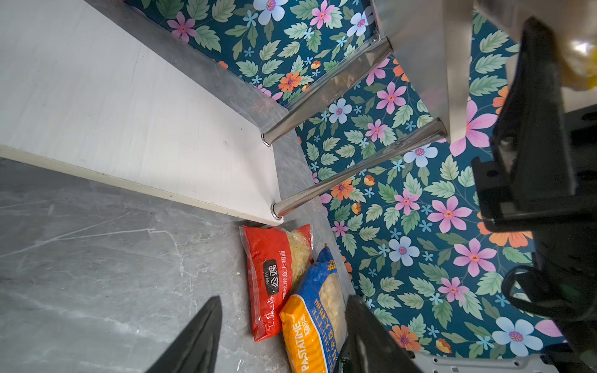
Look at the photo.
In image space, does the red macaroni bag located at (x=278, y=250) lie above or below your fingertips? above
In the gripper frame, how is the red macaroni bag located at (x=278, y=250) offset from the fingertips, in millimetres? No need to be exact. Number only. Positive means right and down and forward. (-10, +167, +221)
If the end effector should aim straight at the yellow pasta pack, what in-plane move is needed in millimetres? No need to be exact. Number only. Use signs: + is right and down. (+47, +251)
